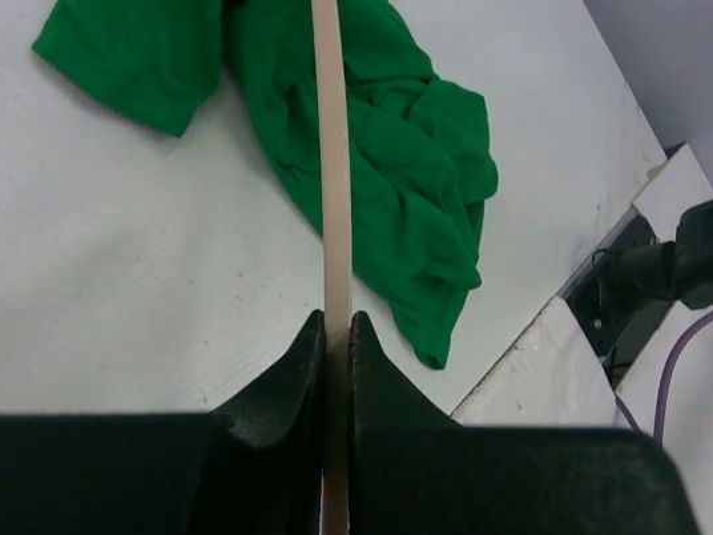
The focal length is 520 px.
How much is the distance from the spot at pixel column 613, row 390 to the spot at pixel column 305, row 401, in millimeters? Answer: 536
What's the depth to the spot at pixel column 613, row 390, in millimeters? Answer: 535
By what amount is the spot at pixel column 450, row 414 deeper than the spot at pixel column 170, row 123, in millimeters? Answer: 87
